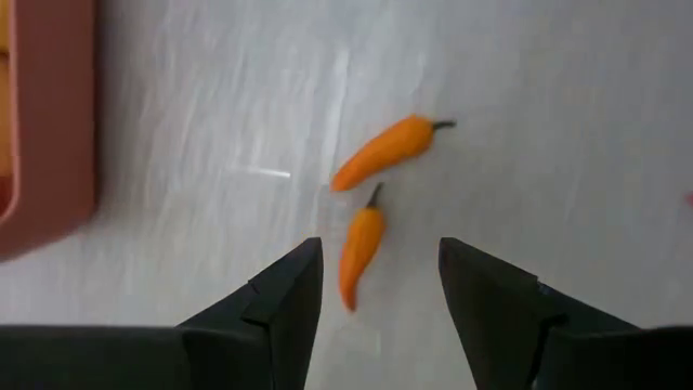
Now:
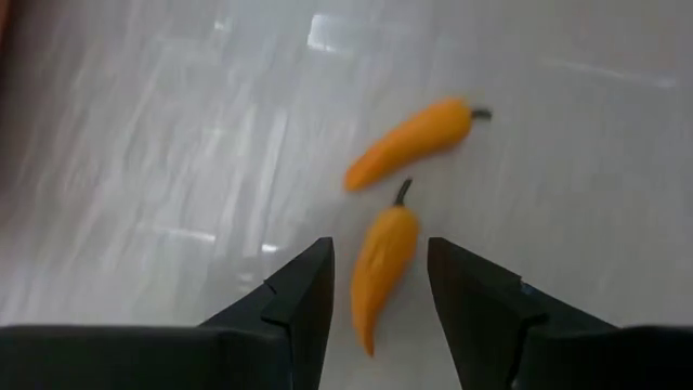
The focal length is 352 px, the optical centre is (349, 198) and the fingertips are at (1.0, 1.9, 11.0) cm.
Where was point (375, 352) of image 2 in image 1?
[357, 308]
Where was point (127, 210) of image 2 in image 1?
[186, 207]
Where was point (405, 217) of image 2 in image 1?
[376, 213]
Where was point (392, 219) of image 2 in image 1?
[364, 216]
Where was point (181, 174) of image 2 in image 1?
[217, 181]
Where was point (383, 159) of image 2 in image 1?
[359, 170]
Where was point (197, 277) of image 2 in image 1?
[234, 256]
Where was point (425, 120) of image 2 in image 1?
[389, 138]
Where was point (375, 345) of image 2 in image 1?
[357, 302]
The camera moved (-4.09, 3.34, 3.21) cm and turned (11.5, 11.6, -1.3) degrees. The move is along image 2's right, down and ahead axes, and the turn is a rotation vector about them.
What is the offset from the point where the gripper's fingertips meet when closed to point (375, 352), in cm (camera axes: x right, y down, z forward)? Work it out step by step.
Match in image 1: (357, 308)
Lens distortion: small
Corrected for the turn = (357, 308) rotated by (-11.5, -11.6, 1.3) degrees = (279, 394)
Shift in x = 279 - 375 = -96 px
Pixels from centre = 279 - 349 = -70 px
Depth = (focal length × move right - pixels from centre × move ahead) / shift = (352 × (-4.09) - (-70) × 3.21) / (-96) = (-1439.68 - (-224.7)) / (-96) = -1214.98 / (-96) = 12.7 cm
Right of the camera = (x - centre x) × depth / focal length = (375 - 349) × 12.7 / 352 = 0.9 cm
Down from the camera = (y - centre y) × depth / focal length = (352 - 198) × 12.7 / 352 = 5.6 cm
From the fingertips = (right, down, depth) - fingertips = (0.9, 5.6, 12.7) - (1.0, 1.9, 11.0) = (-0.1, 3.7, 1.7) cm
If I closed now, would that point be between the fingertips? no
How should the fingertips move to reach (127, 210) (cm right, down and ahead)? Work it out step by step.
Match in image 1: (186, 207)
Lens distortion: small
Corrected for the turn = (186, 207) rotated by (-11.5, -11.6, 1.3) degrees = (82, 280)
Shift in y = 280 - 210 = 70 px
Pixels from centre = 280 - 198 = 82 px
Depth = (focal length × move down - pixels from centre × move ahead) / shift = (352 × 3.34 - 82 × 3.21) / 70 = (1175.68 - 263.22) / 70 = 912.46 / 70 = 13.0 cm
Right of the camera = (x - centre x) × depth / focal length = (127 - 349) × 13.0 / 352 = -8.2 cm
Down from the camera = (y - centre y) × depth / focal length = (210 - 198) × 13.0 / 352 = 0.4 cm
From the fingertips = (right, down, depth) - fingertips = (-8.2, 0.4, 13.0) - (1.0, 1.9, 11.0) = (-9.2, -1.5, 2.0) cm
If I closed now, would that point be between the fingertips? no
